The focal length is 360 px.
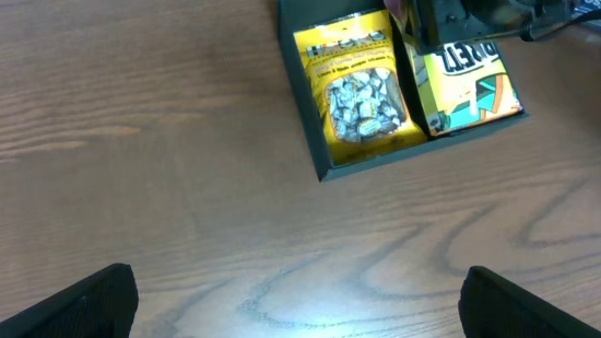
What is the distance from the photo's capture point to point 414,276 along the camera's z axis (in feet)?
1.257

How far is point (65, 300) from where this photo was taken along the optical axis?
71 millimetres

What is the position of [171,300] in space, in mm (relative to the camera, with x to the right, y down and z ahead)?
(-135, 136, 369)

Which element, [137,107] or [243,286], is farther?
[137,107]

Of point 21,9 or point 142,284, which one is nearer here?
point 142,284

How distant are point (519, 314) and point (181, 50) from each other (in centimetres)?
42.1

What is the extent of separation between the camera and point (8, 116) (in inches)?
15.43

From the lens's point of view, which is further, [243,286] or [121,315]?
[243,286]

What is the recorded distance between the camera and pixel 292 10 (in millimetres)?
368

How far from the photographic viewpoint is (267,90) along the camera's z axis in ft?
1.340

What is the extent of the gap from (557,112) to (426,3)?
0.274m

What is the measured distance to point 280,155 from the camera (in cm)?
39.7

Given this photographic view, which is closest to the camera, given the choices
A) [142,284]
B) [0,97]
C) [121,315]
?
[121,315]

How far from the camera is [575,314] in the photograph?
385 millimetres

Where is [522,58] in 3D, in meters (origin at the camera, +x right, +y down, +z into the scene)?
(0.269, -0.134, 0.426)

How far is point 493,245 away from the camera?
0.391 meters

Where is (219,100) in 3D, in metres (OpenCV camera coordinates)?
(-0.094, -0.079, 0.404)

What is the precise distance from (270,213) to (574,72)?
1.316 ft

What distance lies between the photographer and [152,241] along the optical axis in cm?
37.8

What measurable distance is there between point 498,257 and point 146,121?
1.369 feet

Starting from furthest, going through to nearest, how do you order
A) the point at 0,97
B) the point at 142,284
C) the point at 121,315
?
the point at 0,97 > the point at 142,284 > the point at 121,315

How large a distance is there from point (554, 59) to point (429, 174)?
0.216 metres

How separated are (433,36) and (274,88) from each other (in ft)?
0.658
